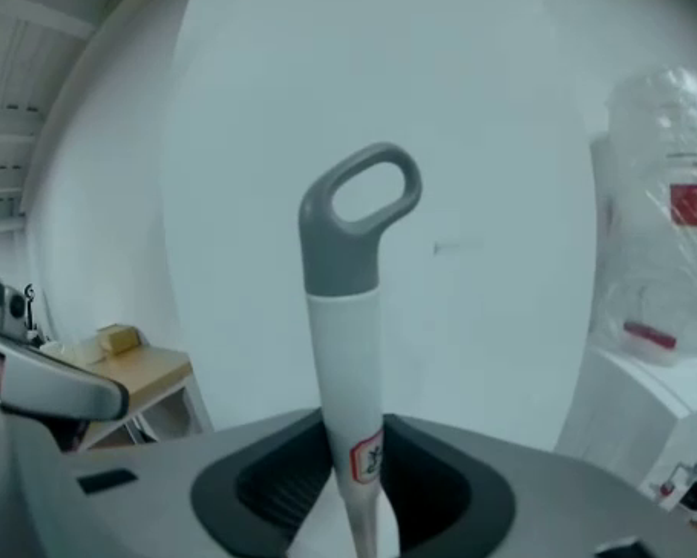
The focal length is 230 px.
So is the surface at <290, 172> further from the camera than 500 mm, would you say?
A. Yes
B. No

B

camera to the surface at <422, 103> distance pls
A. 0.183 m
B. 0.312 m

A

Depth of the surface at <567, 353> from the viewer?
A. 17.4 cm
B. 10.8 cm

A

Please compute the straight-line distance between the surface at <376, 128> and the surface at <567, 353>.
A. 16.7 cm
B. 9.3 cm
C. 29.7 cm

C

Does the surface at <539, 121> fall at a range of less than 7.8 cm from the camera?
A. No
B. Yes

A

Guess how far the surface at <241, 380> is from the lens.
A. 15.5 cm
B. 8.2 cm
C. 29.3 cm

C

